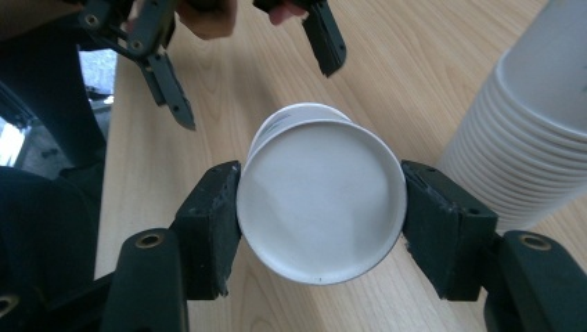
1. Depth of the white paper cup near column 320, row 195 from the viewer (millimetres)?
Depth: 88 millimetres.
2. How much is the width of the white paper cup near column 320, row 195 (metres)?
0.049 metres or so.
